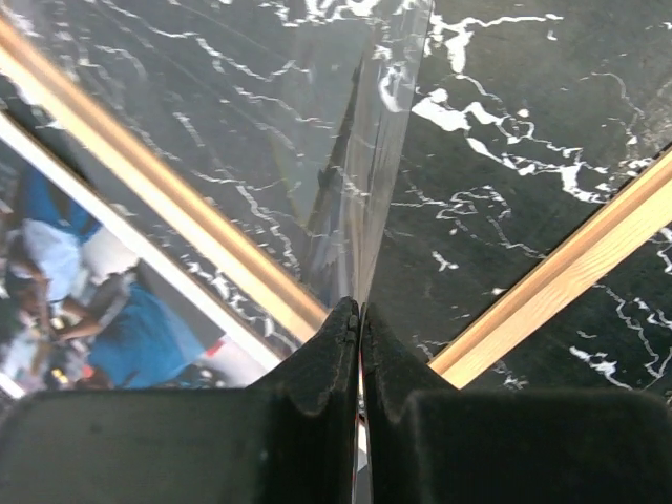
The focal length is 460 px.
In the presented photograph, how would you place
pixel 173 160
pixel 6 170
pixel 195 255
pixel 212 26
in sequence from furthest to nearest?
pixel 6 170 → pixel 195 255 → pixel 173 160 → pixel 212 26

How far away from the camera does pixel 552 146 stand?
218mm

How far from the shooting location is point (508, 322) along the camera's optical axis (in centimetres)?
24.2

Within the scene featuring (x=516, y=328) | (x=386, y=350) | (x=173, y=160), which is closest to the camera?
(x=386, y=350)

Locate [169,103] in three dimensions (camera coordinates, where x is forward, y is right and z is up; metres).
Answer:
(0.301, -0.107, 0.096)

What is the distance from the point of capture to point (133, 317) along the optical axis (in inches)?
15.18

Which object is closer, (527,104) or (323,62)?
(527,104)

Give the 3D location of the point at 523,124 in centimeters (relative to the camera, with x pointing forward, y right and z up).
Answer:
(22.1, 9.4, 6.4)

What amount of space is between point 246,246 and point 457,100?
0.166 metres

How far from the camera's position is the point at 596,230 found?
8.54 inches

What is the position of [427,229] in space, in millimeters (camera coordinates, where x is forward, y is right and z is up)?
(260, 53, 13)

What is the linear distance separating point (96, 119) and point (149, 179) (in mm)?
54

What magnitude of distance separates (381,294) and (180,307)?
0.544 feet

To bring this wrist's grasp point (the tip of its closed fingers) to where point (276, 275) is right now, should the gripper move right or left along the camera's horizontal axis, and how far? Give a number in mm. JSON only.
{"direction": "left", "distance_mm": 47}

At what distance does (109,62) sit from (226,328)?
0.648ft

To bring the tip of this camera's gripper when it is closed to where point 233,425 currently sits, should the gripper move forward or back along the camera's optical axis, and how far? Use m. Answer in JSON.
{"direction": "back", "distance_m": 0.117}

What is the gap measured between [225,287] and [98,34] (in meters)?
0.187

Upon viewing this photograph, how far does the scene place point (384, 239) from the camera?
27.2 centimetres

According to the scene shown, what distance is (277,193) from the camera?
11.49 inches

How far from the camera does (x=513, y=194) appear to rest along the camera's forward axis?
0.767 ft

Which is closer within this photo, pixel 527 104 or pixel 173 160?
pixel 527 104

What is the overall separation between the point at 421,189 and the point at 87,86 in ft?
0.802

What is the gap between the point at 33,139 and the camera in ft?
1.182

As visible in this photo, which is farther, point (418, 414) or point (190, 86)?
point (190, 86)

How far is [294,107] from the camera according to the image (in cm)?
26.7

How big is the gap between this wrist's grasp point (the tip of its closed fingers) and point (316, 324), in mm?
155

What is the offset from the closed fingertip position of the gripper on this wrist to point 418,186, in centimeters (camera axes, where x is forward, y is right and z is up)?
(10.4, 3.9, 5.6)
